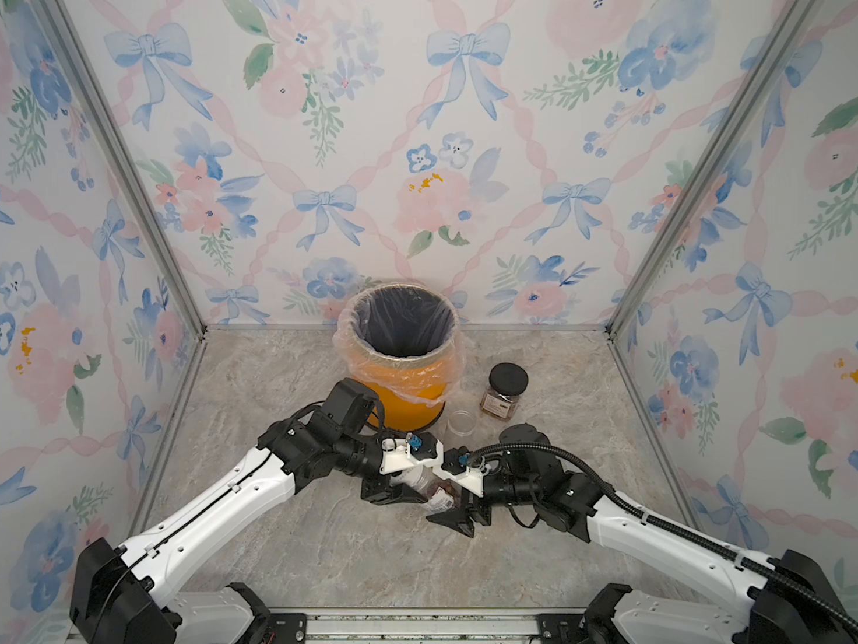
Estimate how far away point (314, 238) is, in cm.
105.7
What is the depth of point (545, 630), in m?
0.765
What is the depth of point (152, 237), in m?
1.001
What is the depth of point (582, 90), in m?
0.813
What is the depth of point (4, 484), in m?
0.615
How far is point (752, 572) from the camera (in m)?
0.443
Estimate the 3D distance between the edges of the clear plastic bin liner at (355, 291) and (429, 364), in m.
0.237
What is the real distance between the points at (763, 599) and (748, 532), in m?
0.519
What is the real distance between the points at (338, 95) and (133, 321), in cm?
63.7
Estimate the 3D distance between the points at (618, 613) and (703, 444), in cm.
49.5
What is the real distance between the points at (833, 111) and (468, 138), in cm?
56.5
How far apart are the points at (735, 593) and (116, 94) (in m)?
1.183
